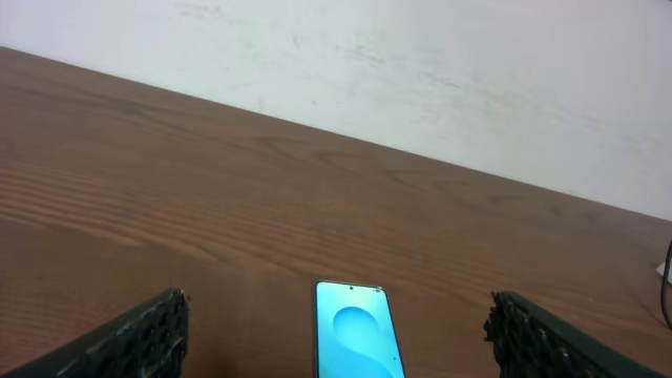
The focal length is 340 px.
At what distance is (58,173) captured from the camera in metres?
0.332

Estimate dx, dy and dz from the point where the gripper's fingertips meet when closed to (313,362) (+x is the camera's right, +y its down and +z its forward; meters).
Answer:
(-0.018, 0.094, 0.156)

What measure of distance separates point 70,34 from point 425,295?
0.626 m

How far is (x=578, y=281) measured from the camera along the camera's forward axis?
449 millimetres

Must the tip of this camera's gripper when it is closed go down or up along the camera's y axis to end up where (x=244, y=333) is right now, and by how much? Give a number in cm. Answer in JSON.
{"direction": "down", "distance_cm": 7.4}

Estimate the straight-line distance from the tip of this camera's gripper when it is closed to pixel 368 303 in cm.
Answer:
21.9

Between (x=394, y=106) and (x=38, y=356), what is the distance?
54.1 cm

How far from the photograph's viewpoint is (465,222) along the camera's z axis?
491 millimetres

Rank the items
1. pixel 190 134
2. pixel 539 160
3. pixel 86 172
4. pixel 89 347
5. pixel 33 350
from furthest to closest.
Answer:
pixel 539 160 → pixel 190 134 → pixel 86 172 → pixel 33 350 → pixel 89 347

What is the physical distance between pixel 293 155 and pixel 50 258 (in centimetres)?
30.5

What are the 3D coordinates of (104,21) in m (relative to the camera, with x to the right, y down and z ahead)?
(-0.353, -0.253, 0.506)

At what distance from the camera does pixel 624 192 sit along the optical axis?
730 mm

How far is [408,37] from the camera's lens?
21.20 inches

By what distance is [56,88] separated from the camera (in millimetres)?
460

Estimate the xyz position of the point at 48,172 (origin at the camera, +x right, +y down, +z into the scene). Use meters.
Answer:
(-0.284, -0.017, 0.330)

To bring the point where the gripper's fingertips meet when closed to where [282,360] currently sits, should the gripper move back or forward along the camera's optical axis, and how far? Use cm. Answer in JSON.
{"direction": "forward", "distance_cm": 15.0}

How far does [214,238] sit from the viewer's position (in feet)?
1.059

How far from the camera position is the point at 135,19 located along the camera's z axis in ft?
1.663

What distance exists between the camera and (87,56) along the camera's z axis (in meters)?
0.529

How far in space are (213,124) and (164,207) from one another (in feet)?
0.675

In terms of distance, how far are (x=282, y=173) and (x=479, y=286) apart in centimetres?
27.5

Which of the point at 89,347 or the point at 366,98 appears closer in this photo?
the point at 89,347

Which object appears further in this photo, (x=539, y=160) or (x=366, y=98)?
(x=539, y=160)

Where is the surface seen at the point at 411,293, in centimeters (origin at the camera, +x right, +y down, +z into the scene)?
(7.2, 10.4, 34.0)

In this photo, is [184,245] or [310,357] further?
[184,245]

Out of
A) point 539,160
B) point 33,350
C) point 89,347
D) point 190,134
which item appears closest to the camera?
point 89,347

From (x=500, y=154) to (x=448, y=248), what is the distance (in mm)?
329
